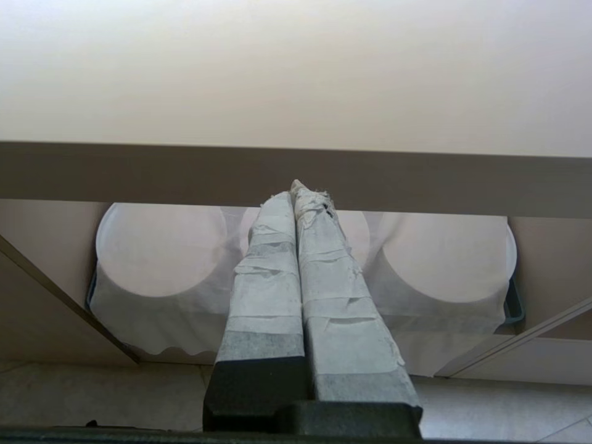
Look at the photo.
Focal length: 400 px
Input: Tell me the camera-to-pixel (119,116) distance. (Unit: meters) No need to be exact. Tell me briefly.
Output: From where the picture was taken, pixel (119,116) is about 0.31 meters away.
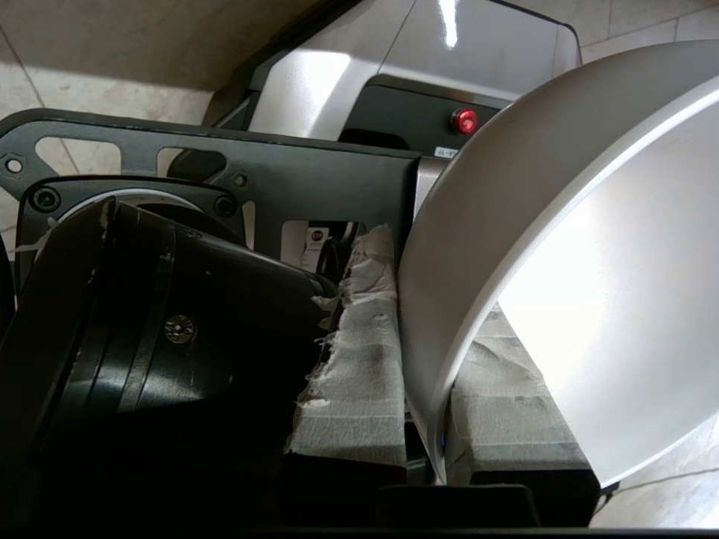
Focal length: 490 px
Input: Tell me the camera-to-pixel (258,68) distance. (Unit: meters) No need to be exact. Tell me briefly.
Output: From where the picture was taken, pixel (258,68) is about 0.47 meters away.
